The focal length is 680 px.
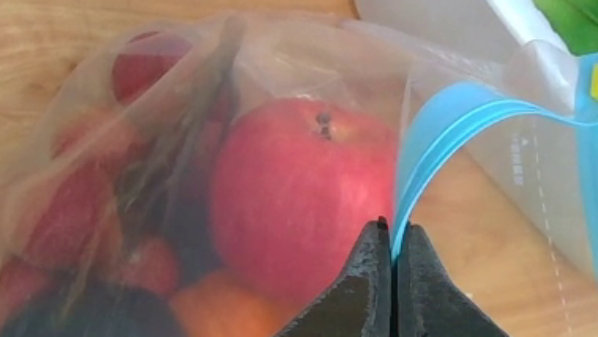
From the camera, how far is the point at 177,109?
26.3 centimetres

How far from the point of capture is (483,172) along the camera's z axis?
0.420 m

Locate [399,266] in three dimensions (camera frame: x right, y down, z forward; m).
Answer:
(0.018, 0.017, 0.118)

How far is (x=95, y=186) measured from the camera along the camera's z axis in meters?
0.275

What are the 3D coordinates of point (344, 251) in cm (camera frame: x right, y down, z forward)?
(1.6, 2.7, 22.5)

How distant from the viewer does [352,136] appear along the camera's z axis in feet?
0.767

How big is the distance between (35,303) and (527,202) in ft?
0.940

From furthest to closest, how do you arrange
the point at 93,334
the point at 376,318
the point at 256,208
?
the point at 93,334 → the point at 256,208 → the point at 376,318

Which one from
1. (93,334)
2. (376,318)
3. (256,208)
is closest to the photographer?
(376,318)

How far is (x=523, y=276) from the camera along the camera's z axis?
1.380ft

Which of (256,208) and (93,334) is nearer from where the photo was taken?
(256,208)

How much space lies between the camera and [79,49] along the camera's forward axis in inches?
13.58

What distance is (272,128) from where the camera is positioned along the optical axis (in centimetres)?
23.6

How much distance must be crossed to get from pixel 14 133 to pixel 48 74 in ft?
0.102

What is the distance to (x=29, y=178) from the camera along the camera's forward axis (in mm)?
310

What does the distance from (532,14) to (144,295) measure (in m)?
0.183

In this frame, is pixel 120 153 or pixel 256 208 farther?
pixel 120 153

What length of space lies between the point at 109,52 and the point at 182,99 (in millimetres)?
91

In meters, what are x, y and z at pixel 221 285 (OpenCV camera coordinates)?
(-0.026, 0.042, 0.249)

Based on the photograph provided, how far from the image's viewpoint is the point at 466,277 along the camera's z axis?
0.405 metres

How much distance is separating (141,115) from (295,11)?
0.444 feet

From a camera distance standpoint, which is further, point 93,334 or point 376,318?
point 93,334

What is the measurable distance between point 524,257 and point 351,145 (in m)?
0.238
